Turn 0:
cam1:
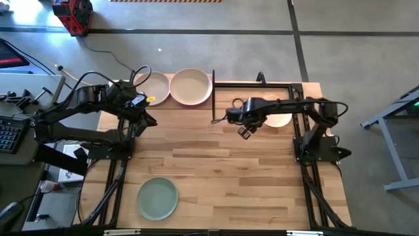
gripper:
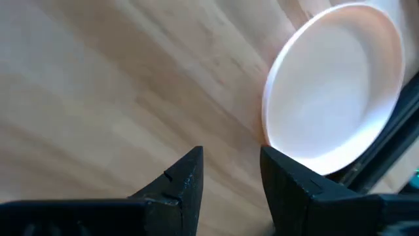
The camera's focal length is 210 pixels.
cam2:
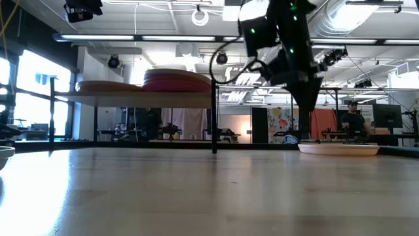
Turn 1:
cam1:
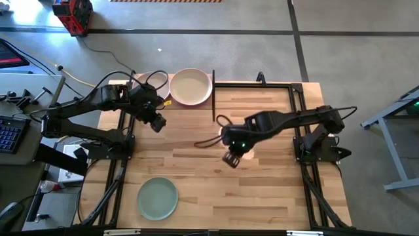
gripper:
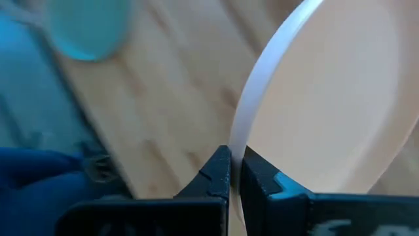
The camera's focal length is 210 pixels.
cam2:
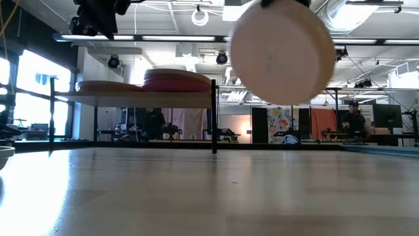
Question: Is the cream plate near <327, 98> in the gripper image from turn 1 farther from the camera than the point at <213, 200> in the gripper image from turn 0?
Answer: No

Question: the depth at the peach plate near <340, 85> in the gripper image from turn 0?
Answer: 252mm

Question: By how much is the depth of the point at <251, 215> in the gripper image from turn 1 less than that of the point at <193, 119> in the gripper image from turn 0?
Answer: 125mm

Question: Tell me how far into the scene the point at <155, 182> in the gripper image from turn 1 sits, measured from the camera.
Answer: 381mm

